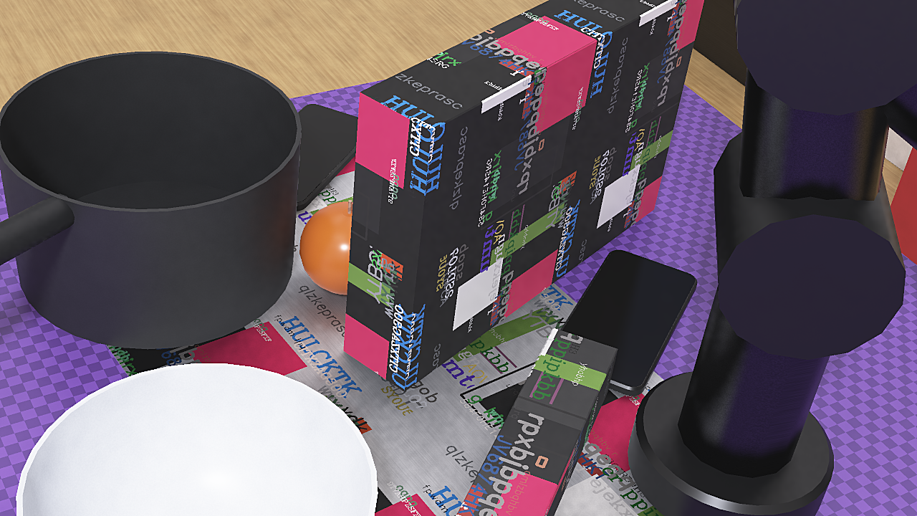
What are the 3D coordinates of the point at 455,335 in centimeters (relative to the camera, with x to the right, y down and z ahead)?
(-0.2, 5.3, 86.6)

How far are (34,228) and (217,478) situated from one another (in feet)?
0.60

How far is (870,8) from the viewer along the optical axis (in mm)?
566

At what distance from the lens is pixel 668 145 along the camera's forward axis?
100.4 centimetres

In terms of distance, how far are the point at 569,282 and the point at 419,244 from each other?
219 mm

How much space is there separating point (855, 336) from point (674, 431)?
0.15 metres

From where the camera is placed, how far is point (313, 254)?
0.89 meters

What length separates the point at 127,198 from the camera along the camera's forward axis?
3.205 feet

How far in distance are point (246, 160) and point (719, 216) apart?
1.345ft

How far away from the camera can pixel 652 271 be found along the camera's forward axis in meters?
0.96

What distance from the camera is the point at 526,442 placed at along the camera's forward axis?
2.510ft

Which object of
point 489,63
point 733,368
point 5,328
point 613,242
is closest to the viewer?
point 733,368

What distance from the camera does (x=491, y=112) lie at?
765 mm

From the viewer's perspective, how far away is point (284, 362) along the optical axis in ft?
2.81

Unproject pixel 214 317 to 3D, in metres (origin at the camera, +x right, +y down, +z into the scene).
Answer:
(-0.163, 0.040, 0.856)

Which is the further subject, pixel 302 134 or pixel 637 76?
pixel 302 134
